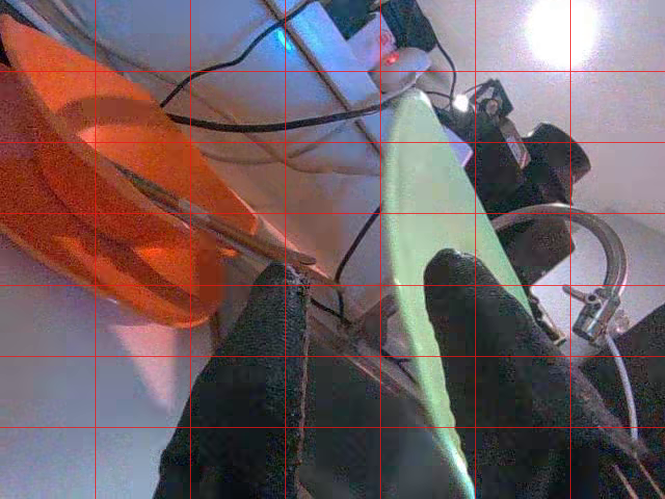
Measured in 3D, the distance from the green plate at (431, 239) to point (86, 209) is 0.193m.
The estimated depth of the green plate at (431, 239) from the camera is 0.193m.
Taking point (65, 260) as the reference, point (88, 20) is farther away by 0.143m.
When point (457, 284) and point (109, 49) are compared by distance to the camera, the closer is point (457, 284).
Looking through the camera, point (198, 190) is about 0.342m away.
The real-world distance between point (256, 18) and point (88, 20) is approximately 0.142m.
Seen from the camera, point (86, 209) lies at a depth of 0.239m.
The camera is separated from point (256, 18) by 0.388m.
